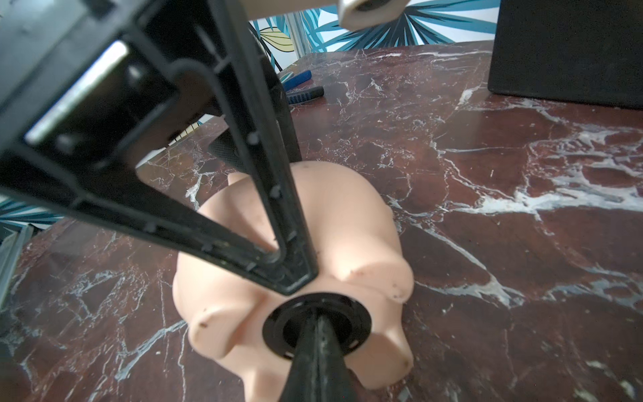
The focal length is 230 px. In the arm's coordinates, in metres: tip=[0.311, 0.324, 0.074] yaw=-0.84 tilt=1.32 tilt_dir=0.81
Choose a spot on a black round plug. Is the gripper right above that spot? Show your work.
Black round plug: at (360, 324)
Going straight down, the gripper lands at: (317, 326)
Error right in the picture ~ 0.018 m
Error up in the picture ~ -0.001 m
Picture right, in the arm's axes = (cos(yaw), sin(yaw)) = (cos(-0.84), sin(-0.84)) = (0.667, -0.745)
Picture up, in the arm's axes = (-sin(yaw), cos(yaw)) = (0.745, 0.667)
Move = error right * picture right + error up * picture up = 0.018 * (0.667, -0.745) + (-0.001) * (0.745, 0.667) = (0.011, -0.014) m
New position = tip + move = (0.311, 0.324) + (0.011, -0.014) = (0.322, 0.310) m
Length of the move = sqrt(0.011**2 + (-0.014)**2) = 0.018 m
Lined up (within 0.02 m)? 0.018 < 0.02, so yes
